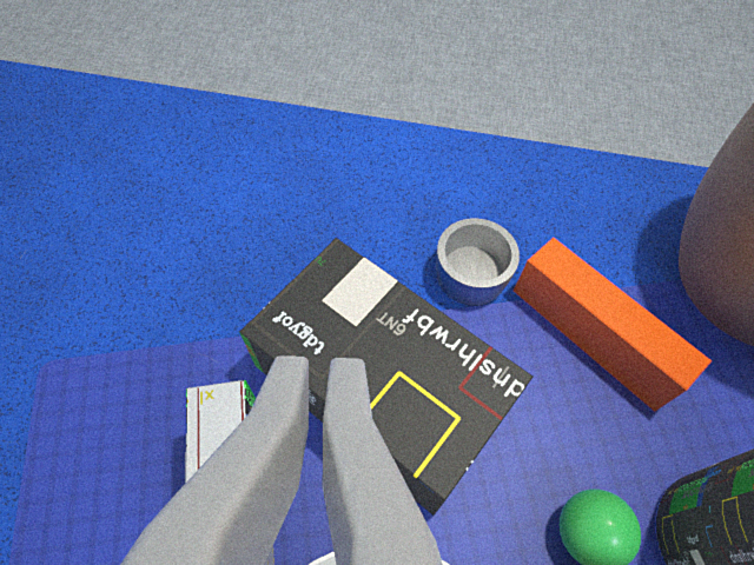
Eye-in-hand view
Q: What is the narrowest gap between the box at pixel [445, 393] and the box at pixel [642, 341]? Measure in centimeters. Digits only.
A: 6.2
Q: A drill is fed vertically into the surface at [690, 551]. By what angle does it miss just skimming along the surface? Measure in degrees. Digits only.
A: 0
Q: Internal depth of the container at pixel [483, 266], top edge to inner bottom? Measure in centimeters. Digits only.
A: 2.5
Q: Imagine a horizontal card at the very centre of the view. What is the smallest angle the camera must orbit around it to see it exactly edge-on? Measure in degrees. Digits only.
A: 61
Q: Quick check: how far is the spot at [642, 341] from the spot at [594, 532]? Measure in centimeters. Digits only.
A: 11.1
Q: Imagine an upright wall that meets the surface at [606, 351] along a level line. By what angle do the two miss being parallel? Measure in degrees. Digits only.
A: 0
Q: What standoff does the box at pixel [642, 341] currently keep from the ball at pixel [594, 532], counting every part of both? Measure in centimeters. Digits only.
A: 6.8
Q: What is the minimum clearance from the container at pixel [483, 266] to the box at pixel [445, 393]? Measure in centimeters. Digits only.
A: 3.5
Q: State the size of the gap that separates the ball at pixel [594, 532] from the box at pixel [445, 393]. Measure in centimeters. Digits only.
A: 5.1
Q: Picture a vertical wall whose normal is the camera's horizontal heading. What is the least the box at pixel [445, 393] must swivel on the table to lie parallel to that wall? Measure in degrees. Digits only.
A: 39
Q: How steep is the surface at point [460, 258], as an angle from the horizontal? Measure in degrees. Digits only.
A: 0
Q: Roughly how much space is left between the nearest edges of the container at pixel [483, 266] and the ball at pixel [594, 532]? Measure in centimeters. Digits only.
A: 12.7
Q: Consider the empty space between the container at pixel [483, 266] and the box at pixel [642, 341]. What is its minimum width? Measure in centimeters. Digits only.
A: 0.4
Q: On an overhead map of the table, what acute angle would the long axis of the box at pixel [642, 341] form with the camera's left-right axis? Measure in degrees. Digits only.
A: 47
